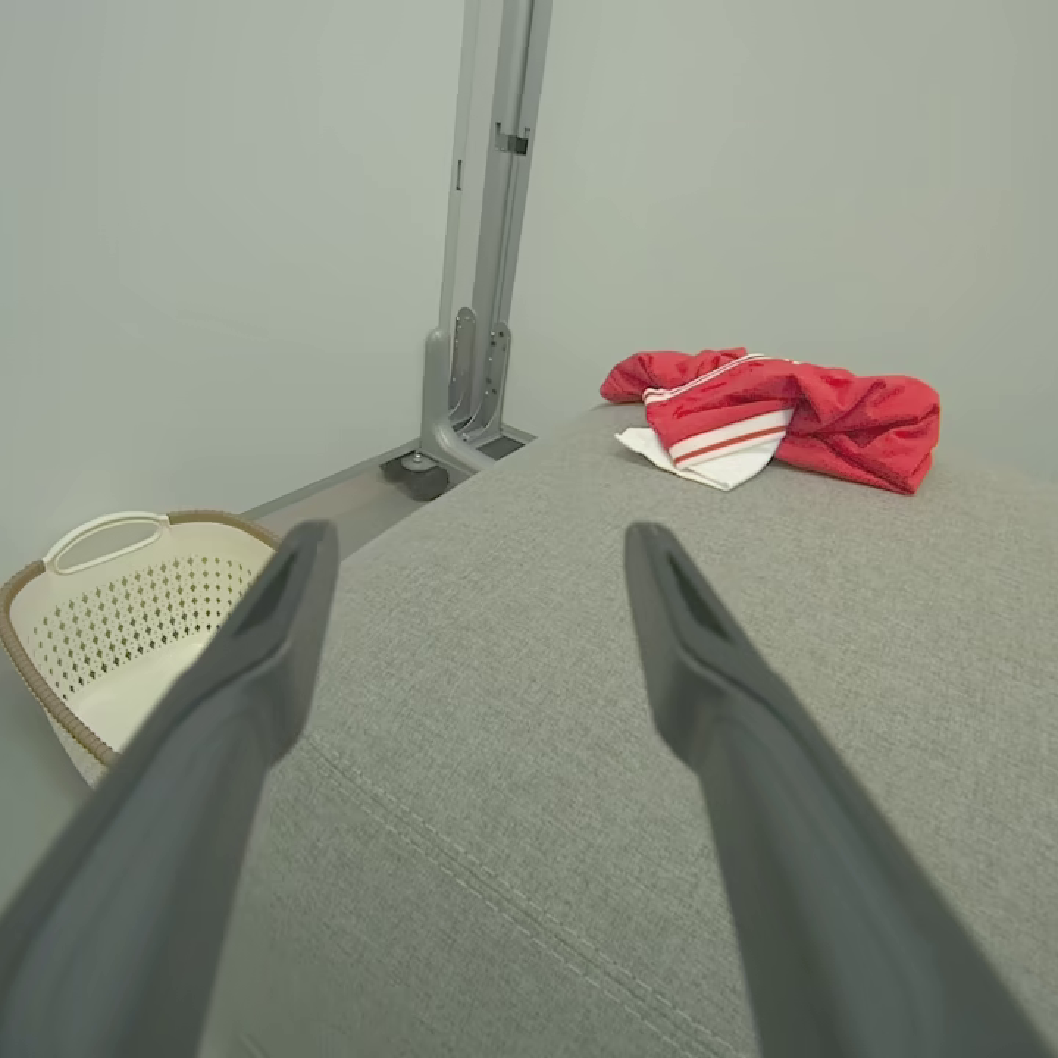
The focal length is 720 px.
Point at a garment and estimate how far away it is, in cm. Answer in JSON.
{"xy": [735, 401], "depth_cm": 43.1}
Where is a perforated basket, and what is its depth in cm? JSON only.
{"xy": [109, 619], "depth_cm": 60.9}
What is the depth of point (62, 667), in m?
0.573
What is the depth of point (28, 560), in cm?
61.8
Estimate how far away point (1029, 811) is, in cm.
24.2
